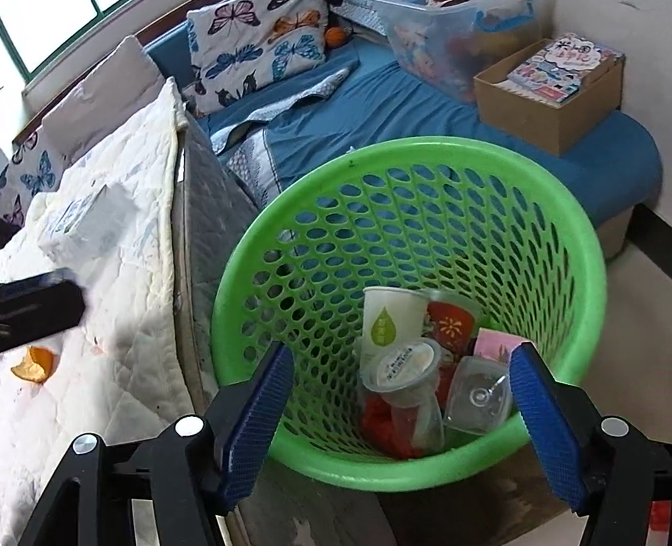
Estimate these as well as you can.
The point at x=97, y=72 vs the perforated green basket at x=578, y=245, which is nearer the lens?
the perforated green basket at x=578, y=245
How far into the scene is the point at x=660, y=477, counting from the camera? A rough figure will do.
51mm
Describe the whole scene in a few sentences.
A green plastic basket with holes in its sides holds paper cups, clear plastic containers and other small items, with two dark gripper fingers in front of it. To the left is a pale quilted surface with an orange peel-like piece and a white packet on it. Behind the basket is a blue-covered seat with butterfly-patterned pillows, a clear plastic bin and a cardboard box.
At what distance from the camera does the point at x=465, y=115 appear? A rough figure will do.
756mm
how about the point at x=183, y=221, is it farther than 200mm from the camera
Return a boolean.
true
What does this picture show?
It shows a gripper in front of a green basket of cups and containers, in a room with a blue-covered seat and a pale quilted surface.
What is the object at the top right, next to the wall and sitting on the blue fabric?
It is an open brown cardboard box with colourful printed items on top.
